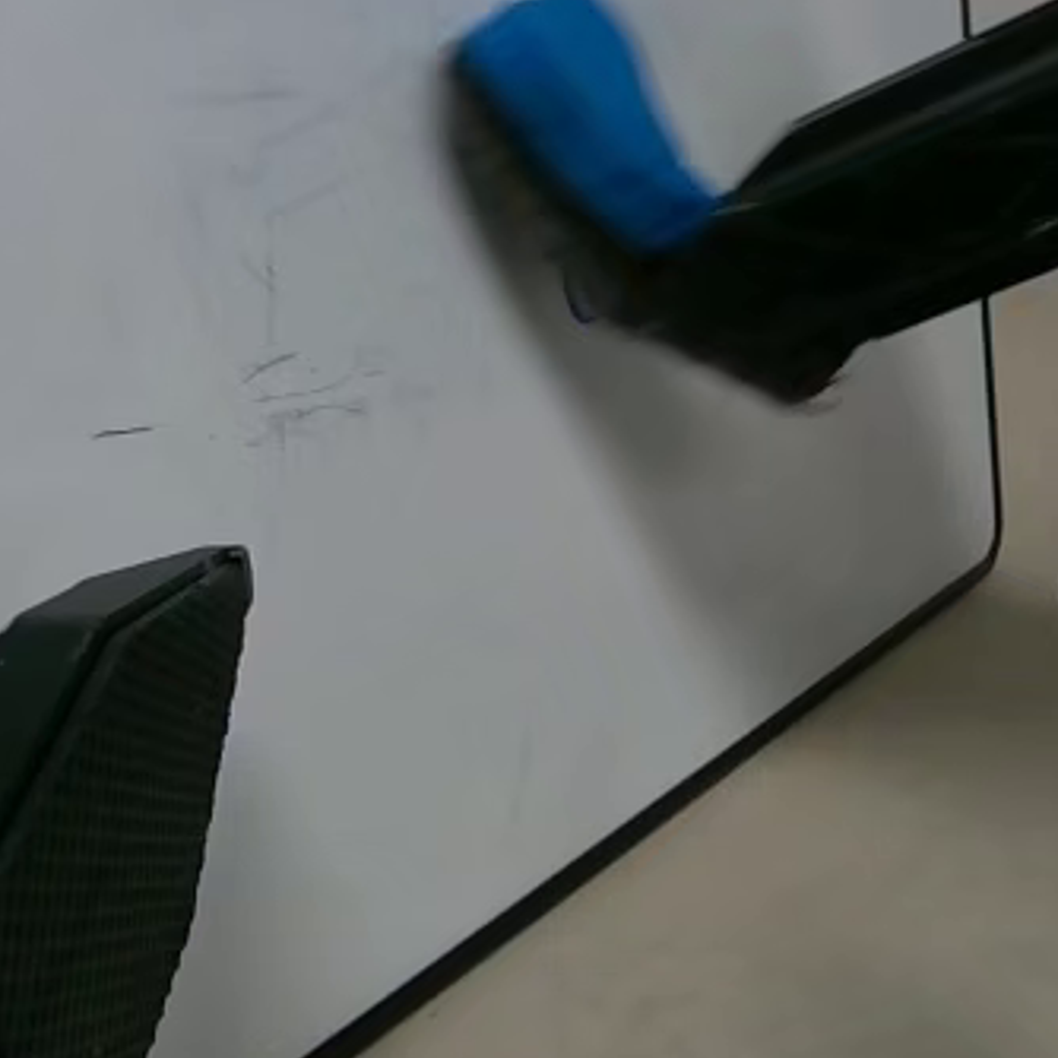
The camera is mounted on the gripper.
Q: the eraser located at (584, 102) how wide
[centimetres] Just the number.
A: 1.9
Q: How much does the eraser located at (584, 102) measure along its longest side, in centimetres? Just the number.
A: 3.8
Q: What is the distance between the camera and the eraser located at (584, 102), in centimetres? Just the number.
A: 15.9
